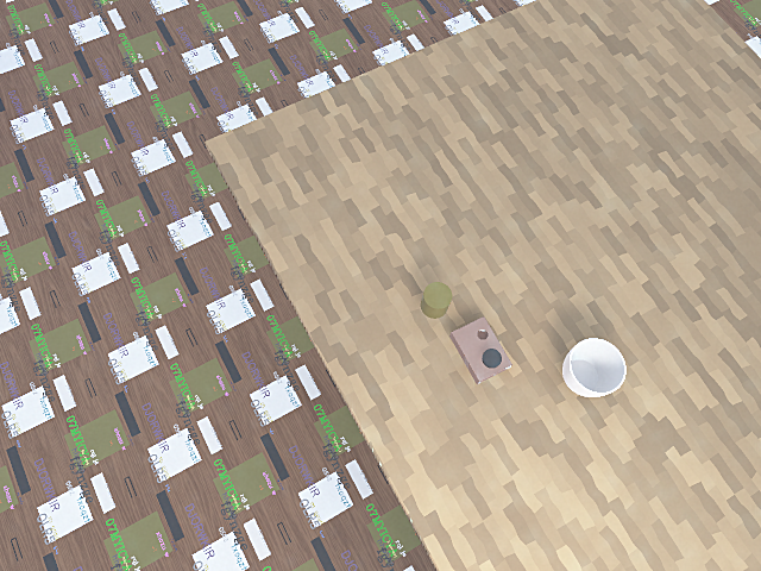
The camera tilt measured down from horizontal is 69°.
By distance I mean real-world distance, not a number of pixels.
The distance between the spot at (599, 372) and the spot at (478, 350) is 19.4 centimeters.
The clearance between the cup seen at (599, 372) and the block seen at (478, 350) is 7.5 centimeters.
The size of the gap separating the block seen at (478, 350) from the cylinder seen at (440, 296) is 3.4 centimeters.
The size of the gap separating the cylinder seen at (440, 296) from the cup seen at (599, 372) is 19.0 centimeters.
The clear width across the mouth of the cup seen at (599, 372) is 7.8 centimeters.
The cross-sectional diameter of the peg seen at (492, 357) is 3.0 centimeters.
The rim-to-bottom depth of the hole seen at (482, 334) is 0.9 centimeters.
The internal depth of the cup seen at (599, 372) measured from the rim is 6.6 centimeters.
